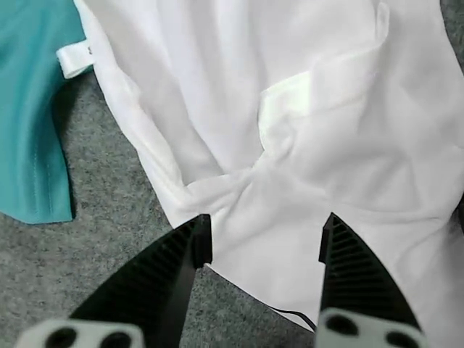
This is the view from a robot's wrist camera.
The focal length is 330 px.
Suppose I mirror this picture across its horizontal axis. Would the white cloth shirt near [304, 130] then appear on the left or right?
Right.
Hit the white cloth shirt near [304, 130] sideways toward the farthest side edge of the frame. Which way is that, right or left?
Left.
